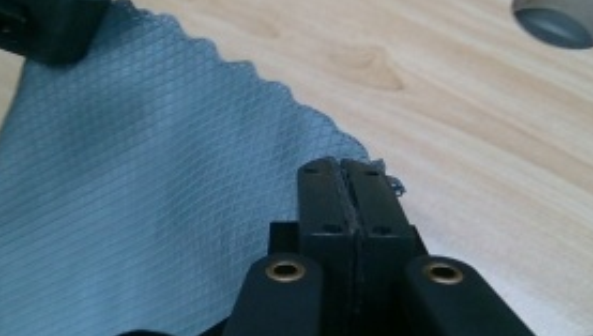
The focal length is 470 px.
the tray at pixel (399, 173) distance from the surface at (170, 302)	not in the image
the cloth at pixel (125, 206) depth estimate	13.0 cm
